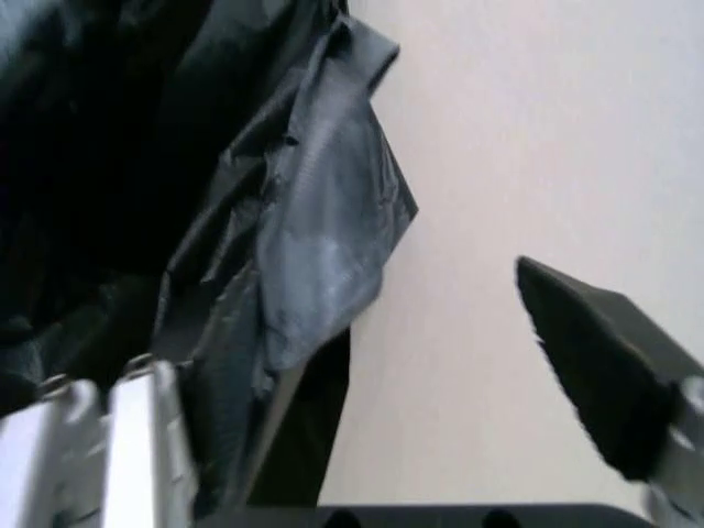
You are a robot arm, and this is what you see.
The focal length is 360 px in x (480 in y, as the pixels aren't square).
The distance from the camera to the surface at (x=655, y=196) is 0.283 m.
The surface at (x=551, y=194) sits 0.282 m from the camera.
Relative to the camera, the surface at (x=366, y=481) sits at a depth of 0.272 m.
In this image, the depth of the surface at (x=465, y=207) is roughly 0.280 m.
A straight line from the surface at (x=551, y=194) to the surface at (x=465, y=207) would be 0.070 m long.
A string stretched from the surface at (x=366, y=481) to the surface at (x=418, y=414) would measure 0.055 m.
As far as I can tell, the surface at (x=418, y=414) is 0.275 m from the camera.
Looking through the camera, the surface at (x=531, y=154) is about 0.282 m away.
